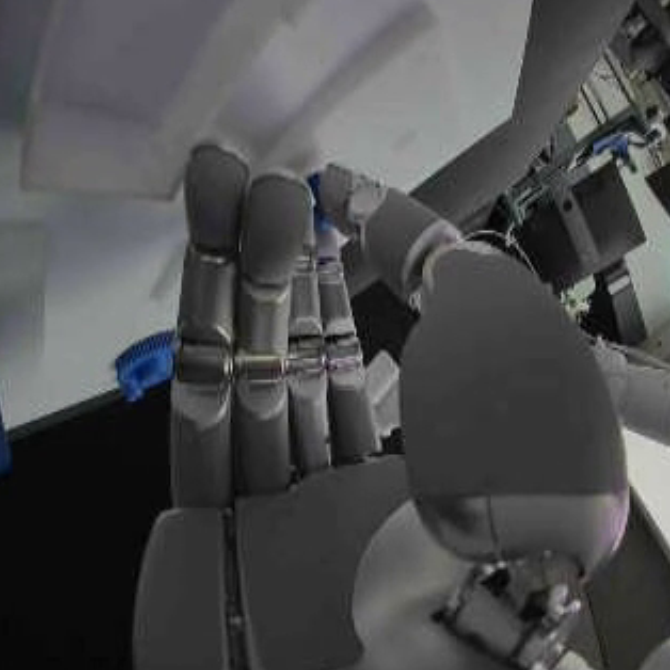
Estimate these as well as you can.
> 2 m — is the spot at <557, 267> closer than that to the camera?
yes
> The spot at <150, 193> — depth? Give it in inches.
3.3 in.
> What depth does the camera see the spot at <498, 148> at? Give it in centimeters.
The depth is 24.2 cm.
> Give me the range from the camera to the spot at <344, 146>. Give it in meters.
Somewhere near 0.120 m.
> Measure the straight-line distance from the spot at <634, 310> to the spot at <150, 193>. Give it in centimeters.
Approximately 351.8 cm.
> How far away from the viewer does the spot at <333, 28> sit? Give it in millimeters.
It's roughly 63 mm from the lens.
